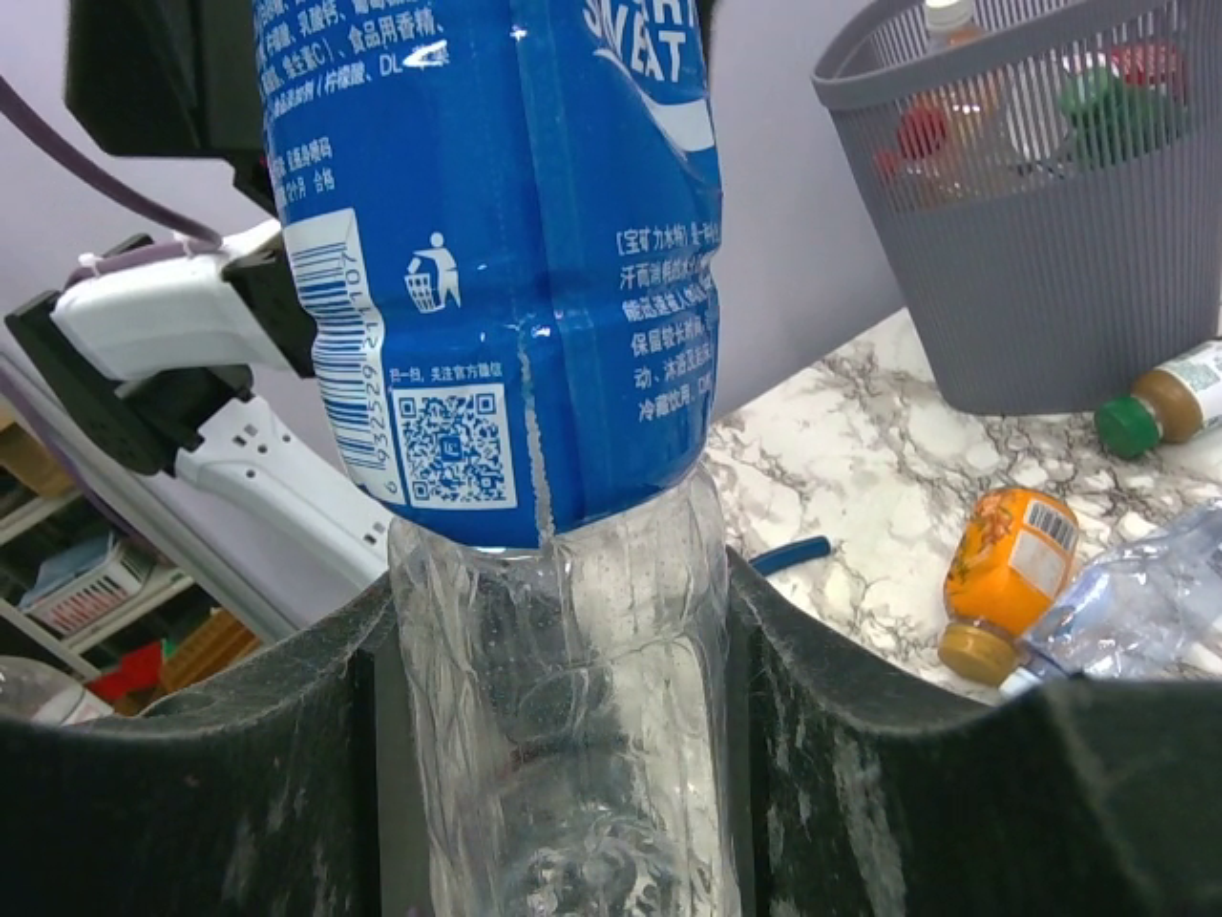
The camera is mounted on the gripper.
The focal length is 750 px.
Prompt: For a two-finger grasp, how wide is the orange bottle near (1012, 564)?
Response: 0.062 metres

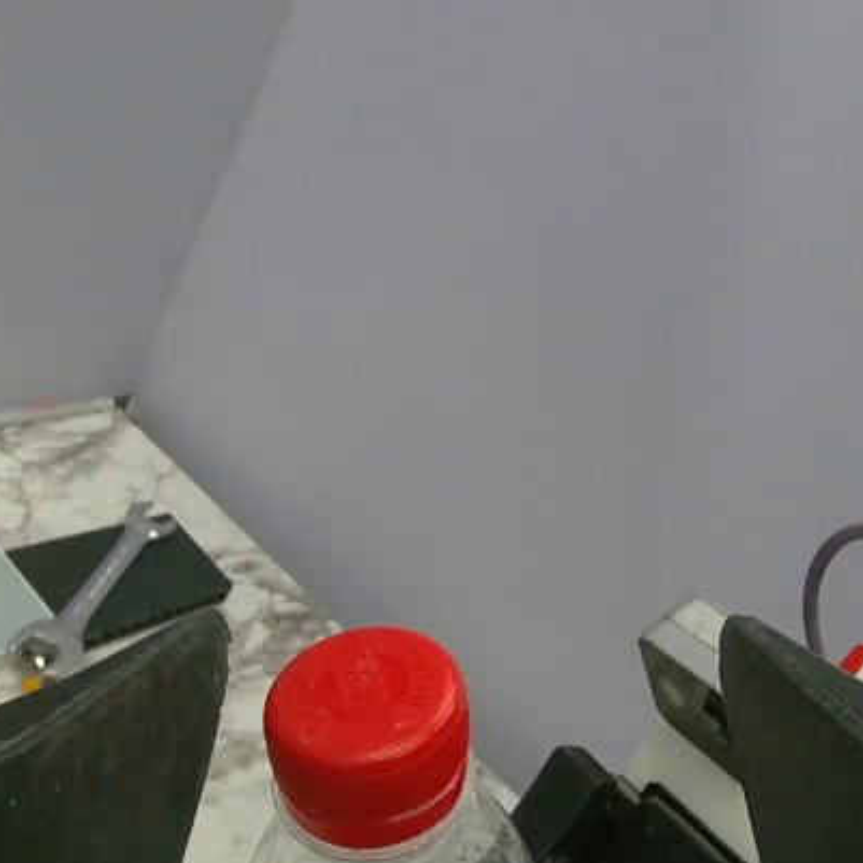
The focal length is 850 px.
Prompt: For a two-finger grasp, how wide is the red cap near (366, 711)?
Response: 0.031 metres

